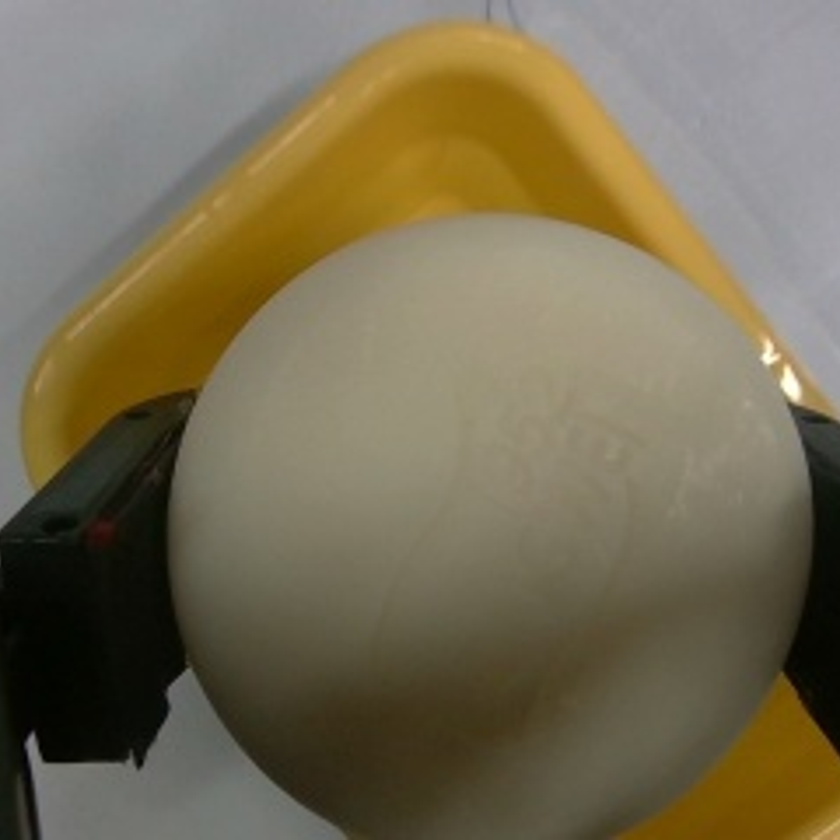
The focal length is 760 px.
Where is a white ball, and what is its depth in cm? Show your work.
Pixel: (491, 512)
Edge pixels: (169, 528), (810, 528)
Apparent span = 810 − 169 = 641 px
Actual span ≈ 6.4 cm
Distance from the camera = focal length × actual span / apparent span = 760 × 6.4 / 641 = 7.6 cm
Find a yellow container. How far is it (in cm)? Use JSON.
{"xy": [453, 127], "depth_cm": 11.9}
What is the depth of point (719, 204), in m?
0.133
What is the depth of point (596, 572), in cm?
7.0
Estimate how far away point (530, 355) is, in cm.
7.1
